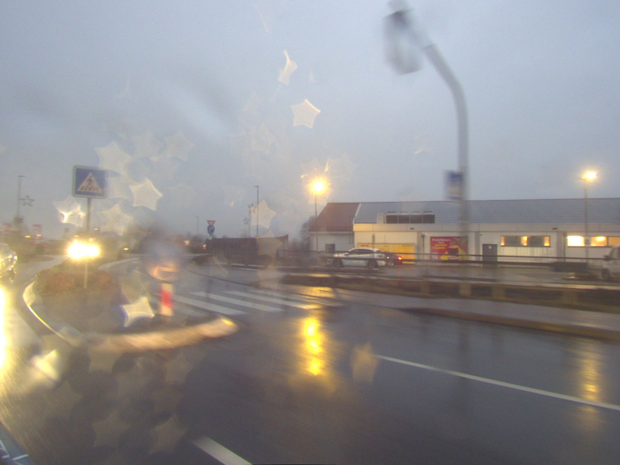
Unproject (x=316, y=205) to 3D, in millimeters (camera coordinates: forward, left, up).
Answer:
(30675, -467, 2037)

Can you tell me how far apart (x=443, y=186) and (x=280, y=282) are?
7275mm

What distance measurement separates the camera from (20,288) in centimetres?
1272

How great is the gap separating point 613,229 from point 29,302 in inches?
1658

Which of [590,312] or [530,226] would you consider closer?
[590,312]

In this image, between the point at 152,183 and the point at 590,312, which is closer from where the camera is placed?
the point at 590,312

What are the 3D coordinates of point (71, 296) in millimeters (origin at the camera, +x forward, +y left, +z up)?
(9559, 6037, -1580)

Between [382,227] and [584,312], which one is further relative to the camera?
[382,227]

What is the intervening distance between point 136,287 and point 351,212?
4265 cm

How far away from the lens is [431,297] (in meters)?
11.4

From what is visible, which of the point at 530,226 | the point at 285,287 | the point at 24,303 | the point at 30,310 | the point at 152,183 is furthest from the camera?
the point at 530,226

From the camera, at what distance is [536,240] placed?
36162 millimetres

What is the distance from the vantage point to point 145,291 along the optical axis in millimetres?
11513

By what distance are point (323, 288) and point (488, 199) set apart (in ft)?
20.8

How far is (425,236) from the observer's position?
38.2 meters

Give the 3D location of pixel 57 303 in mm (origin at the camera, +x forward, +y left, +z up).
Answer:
(9527, 6381, -1745)

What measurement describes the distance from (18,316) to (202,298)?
30.9 meters

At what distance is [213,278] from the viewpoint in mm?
6030

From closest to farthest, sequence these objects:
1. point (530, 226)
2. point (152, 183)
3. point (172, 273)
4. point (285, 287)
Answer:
point (172, 273) → point (152, 183) → point (285, 287) → point (530, 226)

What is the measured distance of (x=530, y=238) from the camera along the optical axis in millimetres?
36267

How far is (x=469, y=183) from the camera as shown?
10.4 meters

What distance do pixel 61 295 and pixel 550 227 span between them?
3844cm

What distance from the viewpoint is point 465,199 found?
35.5ft
